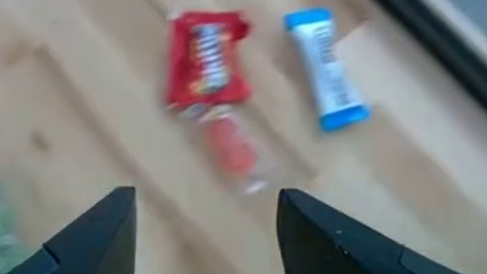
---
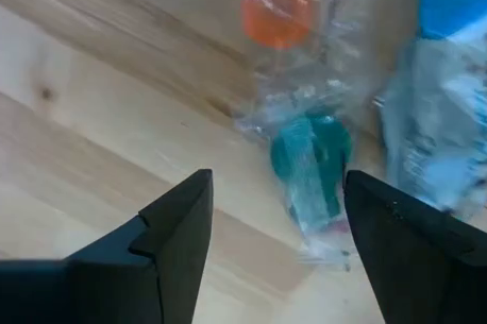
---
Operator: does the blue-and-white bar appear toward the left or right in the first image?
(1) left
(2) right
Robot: 2
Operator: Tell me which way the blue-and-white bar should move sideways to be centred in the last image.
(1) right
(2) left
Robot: 2
